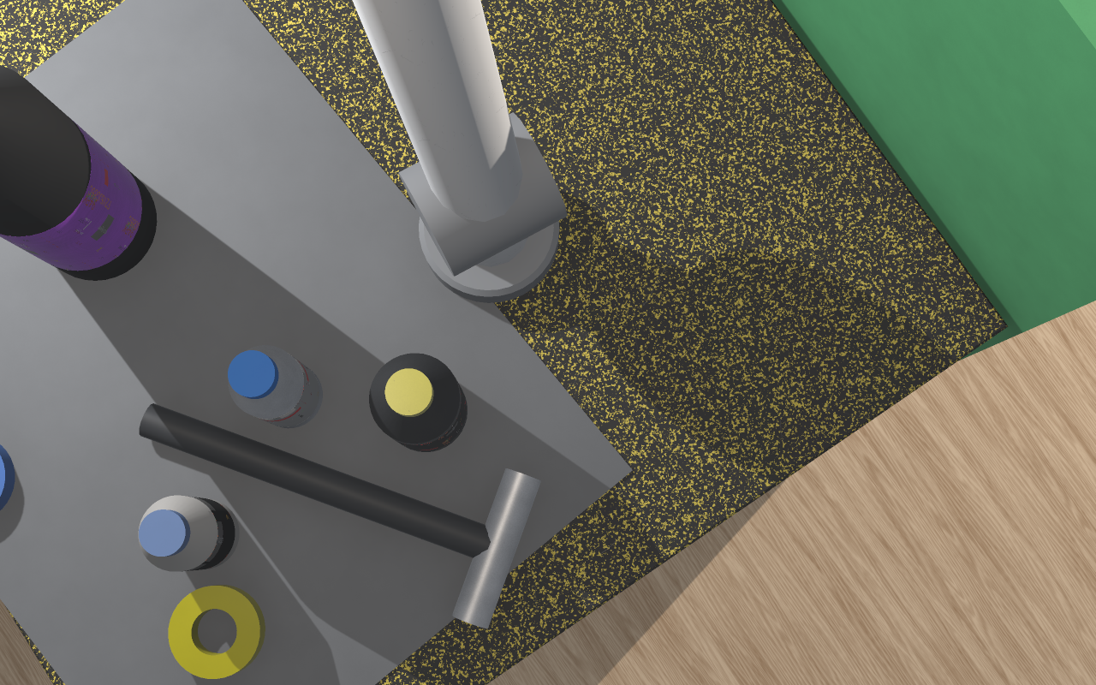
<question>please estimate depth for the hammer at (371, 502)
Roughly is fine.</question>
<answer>1.01 m</answer>
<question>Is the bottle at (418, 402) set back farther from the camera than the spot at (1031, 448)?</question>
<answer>nope</answer>
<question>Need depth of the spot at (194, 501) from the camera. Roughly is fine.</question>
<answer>0.96 m</answer>
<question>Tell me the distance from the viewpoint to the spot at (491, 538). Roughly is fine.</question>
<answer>1.01 m</answer>
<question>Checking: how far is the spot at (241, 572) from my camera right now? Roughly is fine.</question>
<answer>1.03 m</answer>
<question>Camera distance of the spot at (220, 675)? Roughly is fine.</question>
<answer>1.00 m</answer>
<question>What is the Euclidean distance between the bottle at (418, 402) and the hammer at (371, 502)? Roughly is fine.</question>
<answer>0.13 m</answer>
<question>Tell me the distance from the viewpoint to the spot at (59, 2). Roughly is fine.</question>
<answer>1.09 m</answer>
